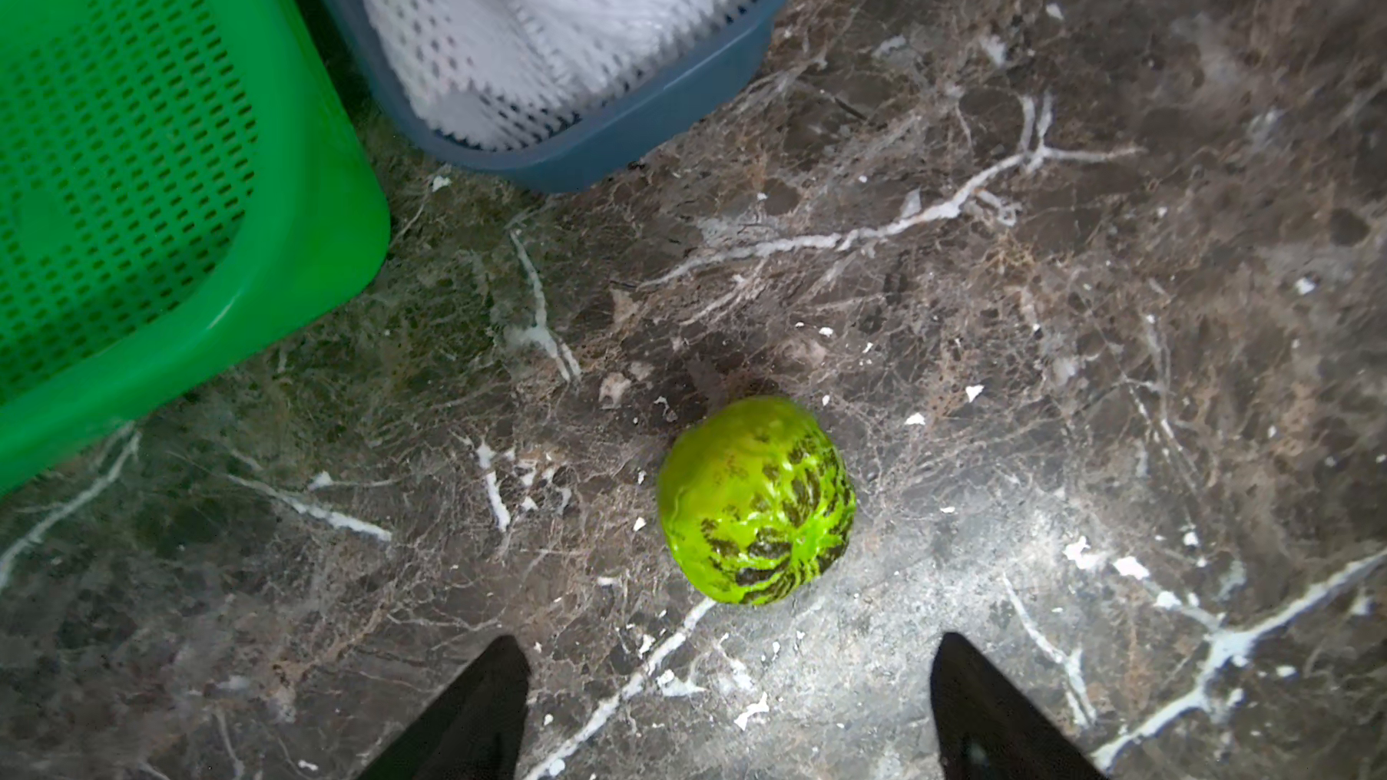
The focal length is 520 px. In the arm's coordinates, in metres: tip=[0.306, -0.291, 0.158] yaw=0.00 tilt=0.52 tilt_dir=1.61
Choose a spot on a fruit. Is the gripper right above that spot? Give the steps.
Fruit: pixel (755, 492)
Spot straight below the gripper: (729, 550)
Offset right in the picture ≈ 0.008 m
Offset up in the picture ≈ 0.017 m
Picture right, in the arm's axes = (cos(yaw), sin(yaw)) = (cos(0.00), sin(0.00)) = (1.000, 0.000)
Picture up, in the arm's axes = (-sin(yaw), cos(yaw)) = (0.000, 1.000)
Move = offset right × picture right + offset up × picture up = 0.008 × (1.000, 0.000) + 0.017 × (0.000, 1.000) = (0.008, 0.017) m
New position = tip + move = (0.306, -0.291) + (0.008, 0.017) = (0.314, -0.274) m
Length of the move = √(0.008² + 0.017²) = 0.019 m
Lined up (within 0.02 m)? 0.019 < 0.02, so yes
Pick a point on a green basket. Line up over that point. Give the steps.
Green basket: pixel (196, 214)
Spot straight below the gripper: (729, 550)
Offset right in the picture ≈ -0.247 m
Offset up in the picture ≈ 0.125 m
Picture right, in the arm's axes = (cos(yaw), sin(yaw)) = (cos(0.00), sin(0.00)) = (1.000, 0.000)
Picture up, in the arm's axes = (-sin(yaw), cos(yaw)) = (0.000, 1.000)
Move = offset right × picture right + offset up × picture up = -0.247 × (1.000, 0.000) + 0.125 × (0.000, 1.000) = (-0.247, 0.125) m
New position = tip + move = (0.306, -0.291) + (-0.247, 0.125) = (0.059, -0.166) m
Length of the move = √((-0.247)² + 0.125²) = 0.277 m
Lined up already (within 0.02 m)? 0.277 ≥ 0.02, so no
